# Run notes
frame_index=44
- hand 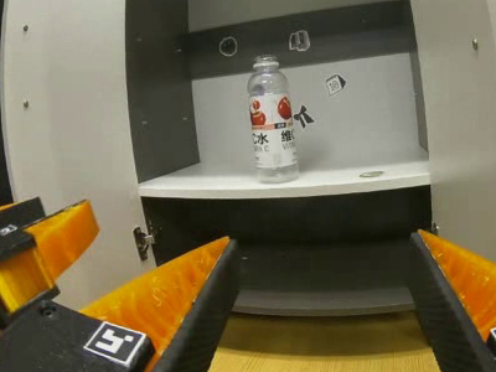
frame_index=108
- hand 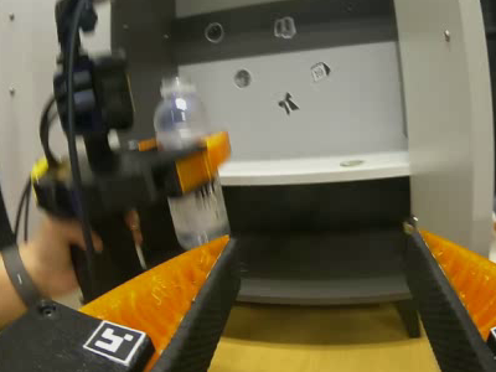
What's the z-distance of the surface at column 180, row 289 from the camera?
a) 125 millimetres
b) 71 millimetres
a) 125 millimetres
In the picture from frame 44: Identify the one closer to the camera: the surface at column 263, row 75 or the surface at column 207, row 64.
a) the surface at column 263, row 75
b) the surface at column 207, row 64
a) the surface at column 263, row 75
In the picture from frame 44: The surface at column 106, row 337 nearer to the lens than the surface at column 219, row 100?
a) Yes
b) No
a) Yes
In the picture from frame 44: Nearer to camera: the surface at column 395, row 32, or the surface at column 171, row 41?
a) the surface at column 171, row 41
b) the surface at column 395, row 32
b) the surface at column 395, row 32
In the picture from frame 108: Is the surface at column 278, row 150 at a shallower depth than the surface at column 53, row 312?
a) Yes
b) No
b) No
